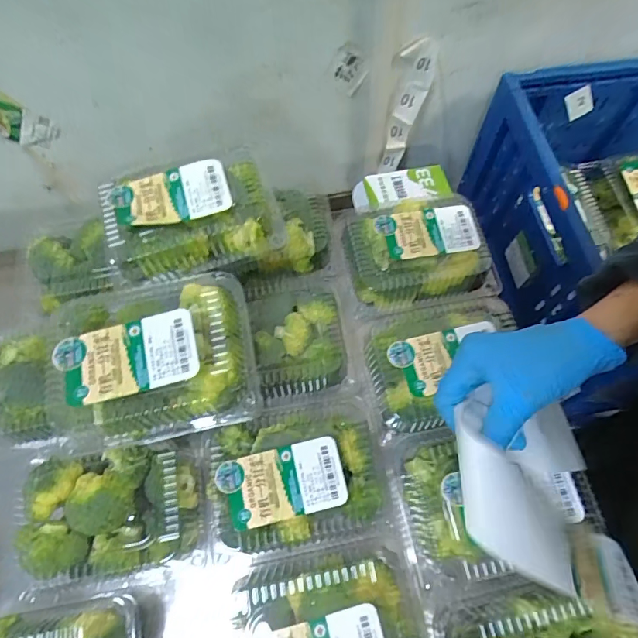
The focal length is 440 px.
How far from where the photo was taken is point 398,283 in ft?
1.605

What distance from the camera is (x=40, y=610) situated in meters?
0.397

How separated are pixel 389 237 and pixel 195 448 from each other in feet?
1.013

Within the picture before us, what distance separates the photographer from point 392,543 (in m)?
0.414

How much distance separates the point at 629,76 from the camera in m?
0.592

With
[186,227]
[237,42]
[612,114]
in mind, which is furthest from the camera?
[612,114]

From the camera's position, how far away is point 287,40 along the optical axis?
0.523 metres

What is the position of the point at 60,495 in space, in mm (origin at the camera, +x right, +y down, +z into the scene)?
(-246, 167, 419)

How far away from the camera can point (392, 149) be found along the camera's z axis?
26.44 inches

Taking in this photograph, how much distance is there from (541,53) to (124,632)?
2.707ft

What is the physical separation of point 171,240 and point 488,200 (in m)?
0.482

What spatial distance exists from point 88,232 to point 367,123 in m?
0.406

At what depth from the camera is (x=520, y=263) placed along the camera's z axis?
61.2cm

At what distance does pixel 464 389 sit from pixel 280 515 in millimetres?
195

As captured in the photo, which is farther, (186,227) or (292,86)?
(292,86)

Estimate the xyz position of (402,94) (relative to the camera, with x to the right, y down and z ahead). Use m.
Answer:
(0.112, -0.302, 0.596)

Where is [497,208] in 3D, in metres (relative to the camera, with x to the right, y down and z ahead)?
(0.262, -0.162, 0.649)

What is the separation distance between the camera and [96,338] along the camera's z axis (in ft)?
1.182

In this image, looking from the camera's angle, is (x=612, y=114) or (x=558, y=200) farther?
(x=612, y=114)

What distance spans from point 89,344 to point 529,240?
52.9 cm

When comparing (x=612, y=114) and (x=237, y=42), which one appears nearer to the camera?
(x=237, y=42)

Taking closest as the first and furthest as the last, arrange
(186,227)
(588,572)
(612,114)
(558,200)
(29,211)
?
1. (588,572)
2. (186,227)
3. (558,200)
4. (612,114)
5. (29,211)

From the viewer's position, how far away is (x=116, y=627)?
38.8cm
